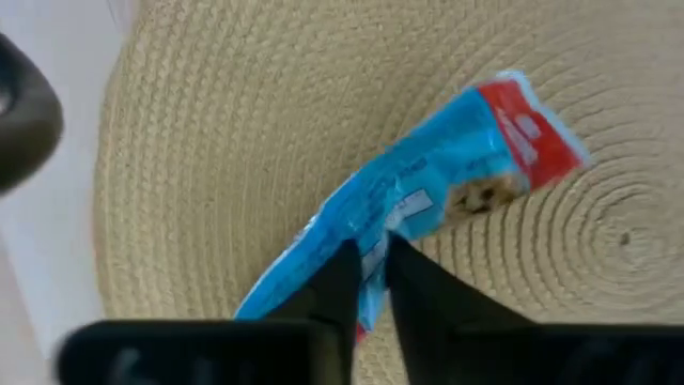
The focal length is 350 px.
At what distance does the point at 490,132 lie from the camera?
10.8cm

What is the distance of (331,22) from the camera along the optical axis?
11.3 centimetres

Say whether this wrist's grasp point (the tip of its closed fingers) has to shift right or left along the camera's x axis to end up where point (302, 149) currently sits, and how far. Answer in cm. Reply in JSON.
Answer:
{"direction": "left", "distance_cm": 2.4}

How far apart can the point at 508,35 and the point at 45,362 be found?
0.211 meters

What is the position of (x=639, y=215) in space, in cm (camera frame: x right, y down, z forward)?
(9.8, 0.6, 11.3)

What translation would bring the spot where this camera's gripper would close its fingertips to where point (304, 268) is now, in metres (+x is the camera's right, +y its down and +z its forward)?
(-0.023, 0.004, -0.001)

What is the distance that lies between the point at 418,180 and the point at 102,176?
0.373ft

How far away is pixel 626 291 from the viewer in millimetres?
116

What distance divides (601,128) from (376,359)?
10.9 cm

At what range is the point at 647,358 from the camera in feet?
0.117

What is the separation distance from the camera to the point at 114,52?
12.1 cm

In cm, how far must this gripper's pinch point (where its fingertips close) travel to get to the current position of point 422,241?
2.0

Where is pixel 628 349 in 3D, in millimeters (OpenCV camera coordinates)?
(29, 16, 35)

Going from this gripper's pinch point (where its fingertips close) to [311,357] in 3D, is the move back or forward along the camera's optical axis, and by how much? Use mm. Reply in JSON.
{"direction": "back", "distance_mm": 74}

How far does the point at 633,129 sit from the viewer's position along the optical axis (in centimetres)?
11.0

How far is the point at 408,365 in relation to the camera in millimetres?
84

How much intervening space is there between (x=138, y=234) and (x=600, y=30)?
17.1 cm

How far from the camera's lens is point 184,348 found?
3.5 centimetres

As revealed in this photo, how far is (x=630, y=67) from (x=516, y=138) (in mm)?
43

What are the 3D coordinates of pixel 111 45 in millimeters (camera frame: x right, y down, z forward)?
(-82, -53, 121)

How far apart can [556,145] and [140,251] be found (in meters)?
0.150

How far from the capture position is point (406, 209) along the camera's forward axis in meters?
0.109
